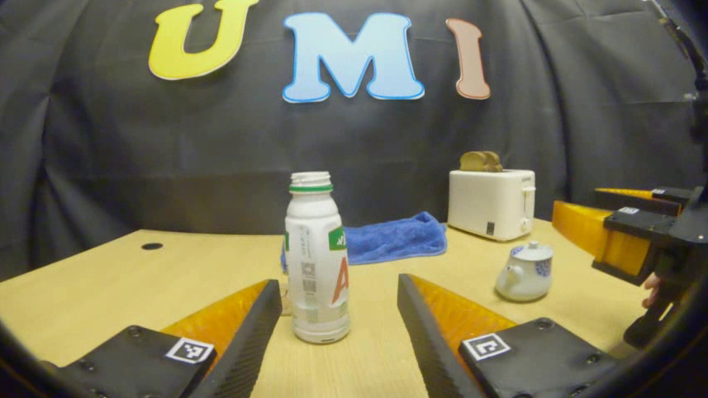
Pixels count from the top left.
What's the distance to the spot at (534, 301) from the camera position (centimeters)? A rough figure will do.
28 cm
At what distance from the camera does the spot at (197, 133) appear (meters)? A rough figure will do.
0.59 m
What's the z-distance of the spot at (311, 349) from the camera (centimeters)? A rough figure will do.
25 cm
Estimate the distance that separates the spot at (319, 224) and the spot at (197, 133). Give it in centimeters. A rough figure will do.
56 cm
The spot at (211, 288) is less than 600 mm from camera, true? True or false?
true
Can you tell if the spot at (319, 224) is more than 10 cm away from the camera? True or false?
true
